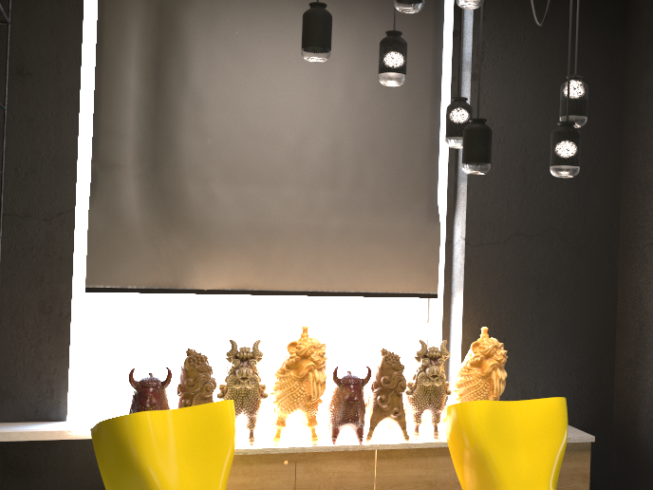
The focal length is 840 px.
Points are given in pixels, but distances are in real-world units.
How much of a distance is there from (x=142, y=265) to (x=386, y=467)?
6.01 ft

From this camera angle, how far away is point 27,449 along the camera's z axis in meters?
4.87

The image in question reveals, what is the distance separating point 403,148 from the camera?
5.37m

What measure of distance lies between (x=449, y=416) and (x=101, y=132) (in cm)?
256

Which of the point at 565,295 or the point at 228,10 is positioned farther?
the point at 565,295

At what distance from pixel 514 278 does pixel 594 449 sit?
128 centimetres

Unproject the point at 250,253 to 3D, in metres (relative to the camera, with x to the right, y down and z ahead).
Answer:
(-0.46, 0.05, 5.14)

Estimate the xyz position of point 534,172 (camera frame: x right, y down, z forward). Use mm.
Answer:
(1345, -469, 5349)

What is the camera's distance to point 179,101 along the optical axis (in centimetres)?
501

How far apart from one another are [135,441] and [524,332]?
2726 millimetres

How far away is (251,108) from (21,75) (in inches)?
51.4

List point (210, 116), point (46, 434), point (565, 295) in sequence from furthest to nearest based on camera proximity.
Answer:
point (565, 295) > point (210, 116) > point (46, 434)

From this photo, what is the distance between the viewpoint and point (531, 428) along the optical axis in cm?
421

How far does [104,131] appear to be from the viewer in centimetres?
495

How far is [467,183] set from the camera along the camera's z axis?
5239 millimetres

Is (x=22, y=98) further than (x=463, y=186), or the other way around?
(x=463, y=186)

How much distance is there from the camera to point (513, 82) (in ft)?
17.4

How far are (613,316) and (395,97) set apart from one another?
2.05 meters

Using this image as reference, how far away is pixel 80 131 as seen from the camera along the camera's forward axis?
5.04 meters

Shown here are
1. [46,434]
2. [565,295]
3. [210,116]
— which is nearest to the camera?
[46,434]

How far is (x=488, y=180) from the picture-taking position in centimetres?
527

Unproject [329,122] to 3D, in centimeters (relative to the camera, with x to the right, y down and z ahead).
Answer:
(2, -77, 526)

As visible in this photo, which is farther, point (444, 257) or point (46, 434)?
point (444, 257)
